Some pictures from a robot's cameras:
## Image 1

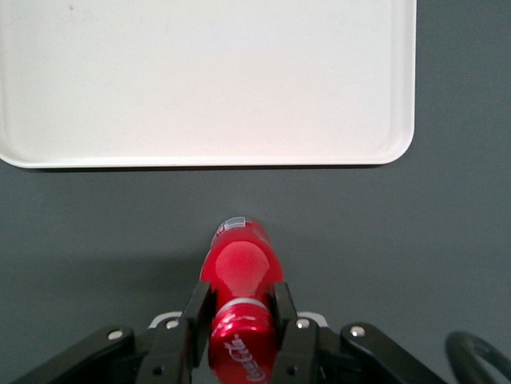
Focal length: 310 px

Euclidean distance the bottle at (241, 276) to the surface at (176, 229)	6in
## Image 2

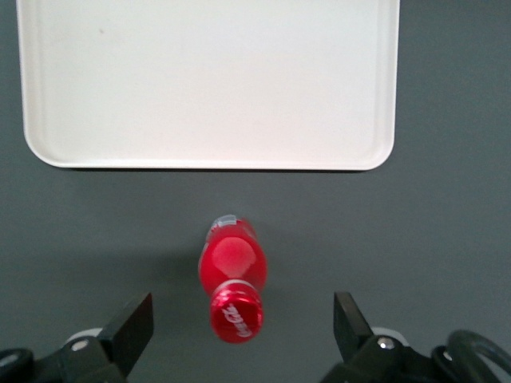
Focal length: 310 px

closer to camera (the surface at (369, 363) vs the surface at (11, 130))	the surface at (369, 363)
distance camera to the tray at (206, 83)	12in
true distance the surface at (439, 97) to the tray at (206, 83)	10in
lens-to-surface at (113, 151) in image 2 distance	12in
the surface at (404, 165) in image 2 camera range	14in
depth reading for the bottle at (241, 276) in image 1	6in
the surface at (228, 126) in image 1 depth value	11in
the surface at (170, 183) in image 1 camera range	11in
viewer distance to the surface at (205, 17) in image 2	12in
